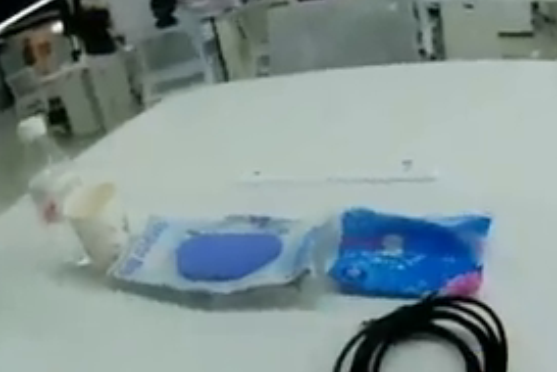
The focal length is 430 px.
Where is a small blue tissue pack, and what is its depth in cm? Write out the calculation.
Location: (392, 254)
Opposite edges: (338, 251), (483, 258)
Apparent size = √((483 - 338)² + (258 - 251)²) = 145 px
Physical size ≈ 12.0 cm
Depth = focal length · physical size / apparent size = 430 · 12.0 / 145 = 35.6 cm
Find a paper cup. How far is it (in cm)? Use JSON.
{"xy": [92, 211], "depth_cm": 40.5}
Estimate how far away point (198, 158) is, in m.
0.671
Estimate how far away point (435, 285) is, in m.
0.315
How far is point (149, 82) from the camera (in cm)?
288.7
